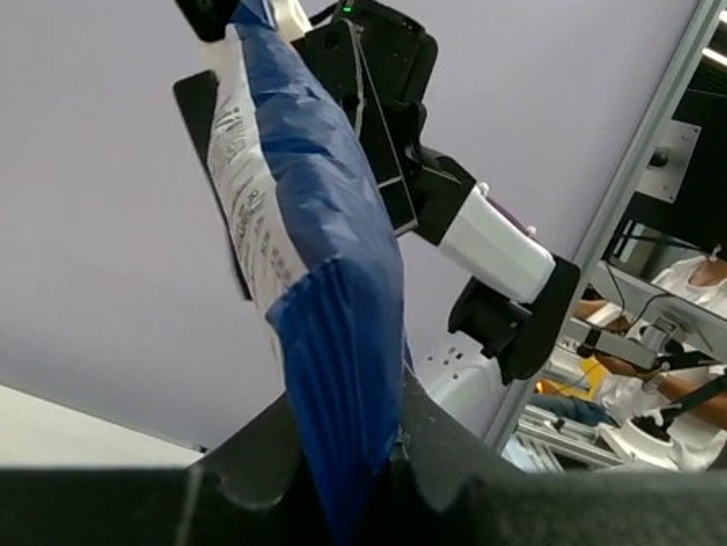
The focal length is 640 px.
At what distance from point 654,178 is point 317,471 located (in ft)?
3.113

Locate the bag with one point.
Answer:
[318, 259]

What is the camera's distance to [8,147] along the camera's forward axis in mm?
793

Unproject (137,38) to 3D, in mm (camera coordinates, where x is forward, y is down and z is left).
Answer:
(770, -284, 273)

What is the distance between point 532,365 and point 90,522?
24.32 inches

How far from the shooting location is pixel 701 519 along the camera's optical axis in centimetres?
3.2

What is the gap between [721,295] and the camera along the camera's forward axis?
146.4 centimetres

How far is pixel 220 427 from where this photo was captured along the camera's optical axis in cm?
89.5

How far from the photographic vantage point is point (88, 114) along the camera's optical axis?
78.9 cm

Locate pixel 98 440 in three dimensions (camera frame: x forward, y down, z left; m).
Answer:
(0.755, 0.201, 0.316)

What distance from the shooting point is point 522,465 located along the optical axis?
45.97 inches

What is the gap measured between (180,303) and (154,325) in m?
0.047

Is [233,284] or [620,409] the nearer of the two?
[233,284]

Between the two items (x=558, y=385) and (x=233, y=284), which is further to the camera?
(x=558, y=385)

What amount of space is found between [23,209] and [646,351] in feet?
3.027

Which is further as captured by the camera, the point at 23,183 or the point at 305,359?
the point at 23,183

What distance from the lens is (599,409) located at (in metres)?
1.539

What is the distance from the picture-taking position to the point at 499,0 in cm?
78.1
